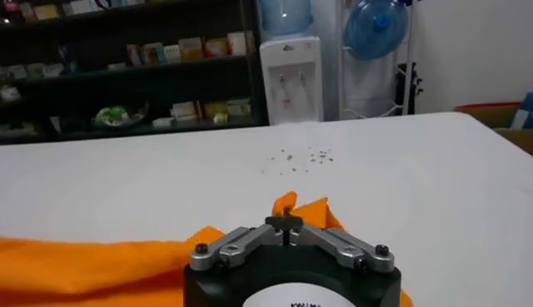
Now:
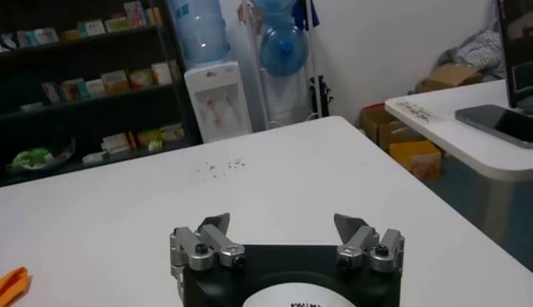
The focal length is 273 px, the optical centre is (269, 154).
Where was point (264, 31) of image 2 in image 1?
[355, 4]
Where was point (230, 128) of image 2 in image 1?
[300, 110]
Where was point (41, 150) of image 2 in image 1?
[119, 108]
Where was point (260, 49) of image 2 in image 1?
[347, 25]
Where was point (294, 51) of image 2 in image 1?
[389, 29]
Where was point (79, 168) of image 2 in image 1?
[149, 131]
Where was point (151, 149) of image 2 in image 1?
[216, 122]
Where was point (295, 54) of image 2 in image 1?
[390, 33]
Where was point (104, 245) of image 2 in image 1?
[153, 237]
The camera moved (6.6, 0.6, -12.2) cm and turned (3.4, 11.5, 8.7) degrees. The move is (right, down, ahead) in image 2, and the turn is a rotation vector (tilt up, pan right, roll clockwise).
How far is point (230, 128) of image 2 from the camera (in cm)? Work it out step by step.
Same point in image 1: (300, 110)
Lens distortion: small
Corrected for the turn = (300, 110) rotated by (-3.4, -11.5, -8.7) degrees = (239, 126)
Parallax in x = 239 - 230 = 9 px, too small to triangulate
Depth: about 162.7 cm
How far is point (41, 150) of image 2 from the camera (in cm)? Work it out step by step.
Same point in image 1: (119, 108)
Lens distortion: small
Corrected for the turn = (119, 108) rotated by (-3.4, -11.5, -8.7) degrees = (34, 150)
Parallax in x = 34 - 41 = -7 px, too small to triangulate
Depth: about 165.1 cm
